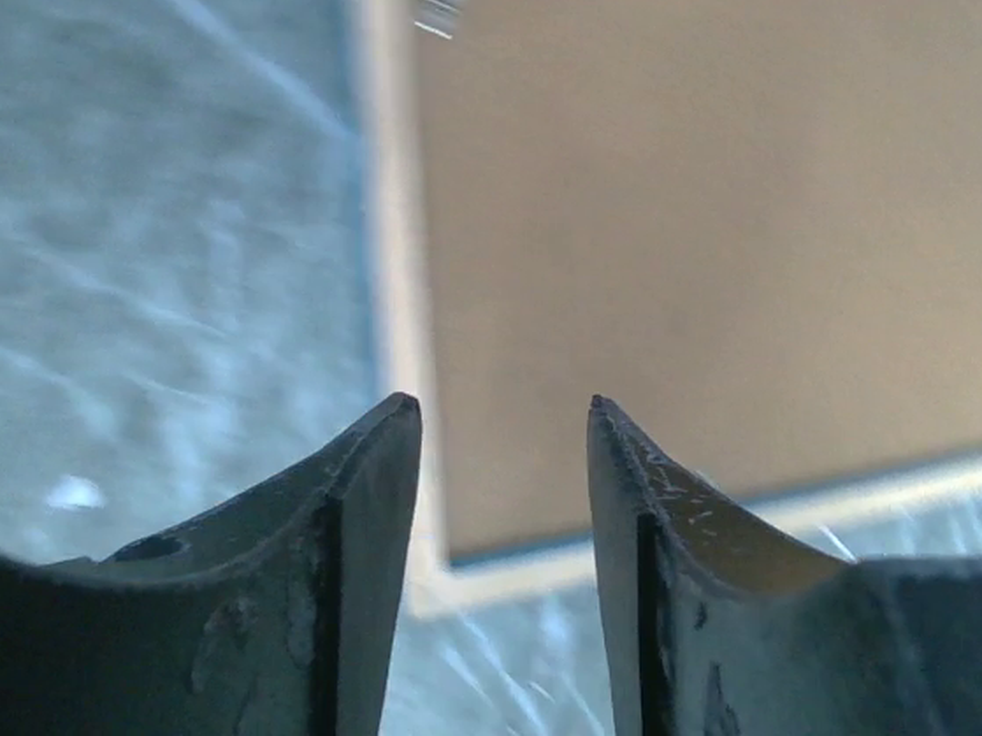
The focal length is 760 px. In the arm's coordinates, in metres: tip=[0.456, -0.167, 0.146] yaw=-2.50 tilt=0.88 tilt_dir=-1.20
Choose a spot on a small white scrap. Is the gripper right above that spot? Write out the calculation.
Small white scrap: at (76, 494)
Where the gripper would land: (398, 349)
Error right in the picture ≈ -0.105 m
Error up in the picture ≈ -0.047 m
Picture right, in the arm's axes = (cos(yaw), sin(yaw)) = (cos(-2.50), sin(-2.50)) = (-0.801, -0.598)
Picture up, in the arm's axes = (-sin(yaw), cos(yaw)) = (0.598, -0.801)
Move = error right × picture right + error up × picture up = -0.105 × (-0.801, -0.598) + (-0.047) × (0.598, -0.801) = (0.056, 0.100) m
New position = tip + move = (0.456, -0.167) + (0.056, 0.100) = (0.512, -0.067) m
Distance to move = √(0.056² + 0.100²) = 0.115 m
Lined up (within 0.02 m)? 0.115 ≥ 0.02, so no
